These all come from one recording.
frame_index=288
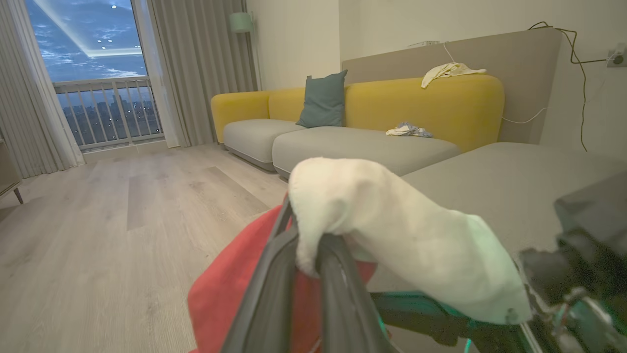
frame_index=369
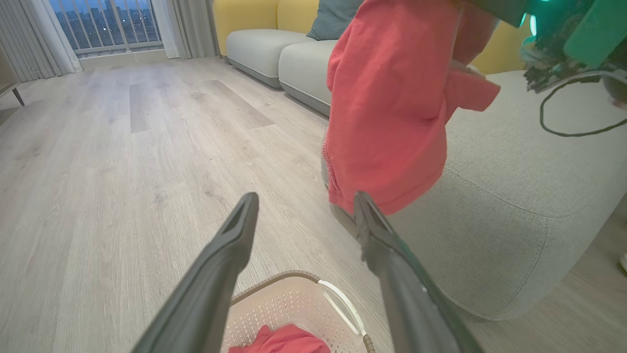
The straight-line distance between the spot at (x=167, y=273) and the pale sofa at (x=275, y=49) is 1.65 metres.
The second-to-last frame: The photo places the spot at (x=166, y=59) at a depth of 3.15 metres.
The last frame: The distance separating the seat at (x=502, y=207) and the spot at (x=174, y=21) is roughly 3.92 metres.
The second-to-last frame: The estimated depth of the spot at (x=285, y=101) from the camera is 2.70 metres.
